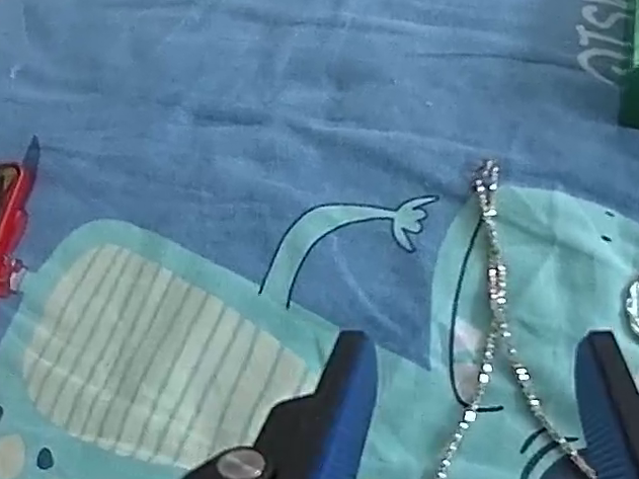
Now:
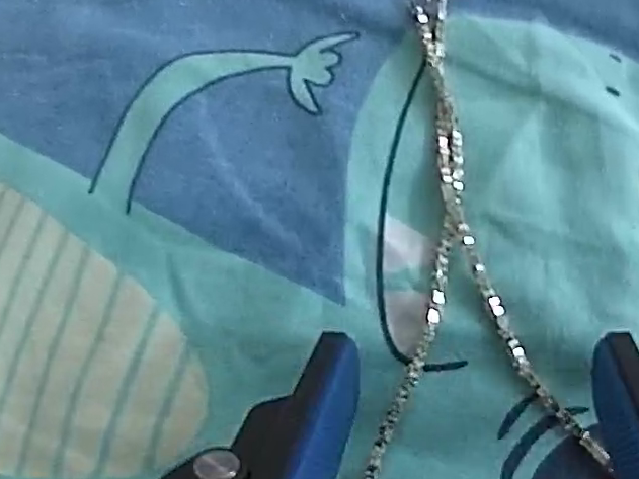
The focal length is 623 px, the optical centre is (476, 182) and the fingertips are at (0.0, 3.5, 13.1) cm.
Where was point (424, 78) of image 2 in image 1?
[481, 230]
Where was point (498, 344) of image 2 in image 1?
[523, 397]
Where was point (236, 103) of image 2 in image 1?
[358, 241]
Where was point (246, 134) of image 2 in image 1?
[365, 262]
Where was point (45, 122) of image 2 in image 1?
[217, 242]
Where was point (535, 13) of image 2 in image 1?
[556, 183]
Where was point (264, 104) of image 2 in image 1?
[377, 243]
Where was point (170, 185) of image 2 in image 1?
[316, 292]
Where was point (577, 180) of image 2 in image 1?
[577, 298]
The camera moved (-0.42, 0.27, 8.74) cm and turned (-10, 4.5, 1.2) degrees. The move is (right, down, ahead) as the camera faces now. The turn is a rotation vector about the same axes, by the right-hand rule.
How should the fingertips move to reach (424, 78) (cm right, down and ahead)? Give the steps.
In image 1: (481, 230)
Lens distortion: small
With the camera's turn undone = (481, 230) rotated by (10, -4.5, -1.2) degrees = (432, 121)
Parallax in y = 121 - 78 = 43 px
Pixels from centre = 121 - 182 = -61 px
Depth = (focal length * move down - pixels from centre * move ahead) / parallax = (623 * 0.27 - (-61) * 8.74) / 43 = (168.21 - (-533.14)) / 43 = 701.35 / 43 = 16.3 cm
Right of the camera = (x - centre x) * depth / focal length = (424 - 476) * 16.3 / 623 = -1.4 cm
Down from the camera = (y - centre y) * depth / focal length = (78 - 182) * 16.3 / 623 = -2.7 cm
From the fingertips = (right, down, depth) - fingertips = (-1.4, -2.7, 16.3) - (0.0, 3.5, 13.1) = (-1.4, -6.2, 3.2) cm
Between the fingers? no
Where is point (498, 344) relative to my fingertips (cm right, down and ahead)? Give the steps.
In image 1: (523, 397)
Lens distortion: too large to triangulate
Estimated depth ≈ 12.9 cm
Right of the camera ≈ 0.5 cm
Down from the camera ≈ 3.5 cm
From the fingertips = (right, down, depth) - fingertips = (0.5, 3.5, 12.9) - (0.0, 3.5, 13.1) = (0.5, 0.0, -0.2) cm
Between the fingers? yes
